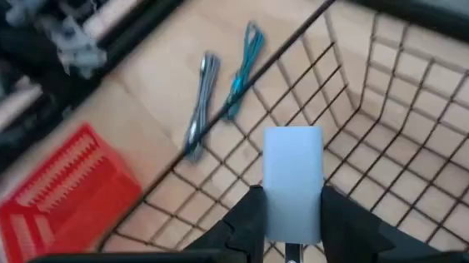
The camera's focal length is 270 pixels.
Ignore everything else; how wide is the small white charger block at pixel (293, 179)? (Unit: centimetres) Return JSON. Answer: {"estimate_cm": 2.2}
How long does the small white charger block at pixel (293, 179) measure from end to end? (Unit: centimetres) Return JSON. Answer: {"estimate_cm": 4.4}
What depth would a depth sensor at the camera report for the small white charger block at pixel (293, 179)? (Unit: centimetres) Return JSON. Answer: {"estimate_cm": 10.1}
